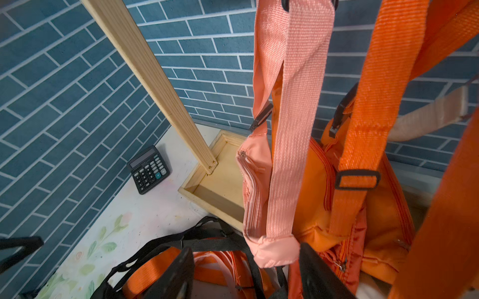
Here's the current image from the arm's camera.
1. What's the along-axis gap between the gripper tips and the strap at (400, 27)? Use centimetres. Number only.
4.7
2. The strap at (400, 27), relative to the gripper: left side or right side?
right
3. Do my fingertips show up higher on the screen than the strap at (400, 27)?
no
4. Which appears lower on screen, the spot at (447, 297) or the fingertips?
the spot at (447, 297)
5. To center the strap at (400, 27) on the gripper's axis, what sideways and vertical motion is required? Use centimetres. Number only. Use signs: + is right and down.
8.4, -10.5
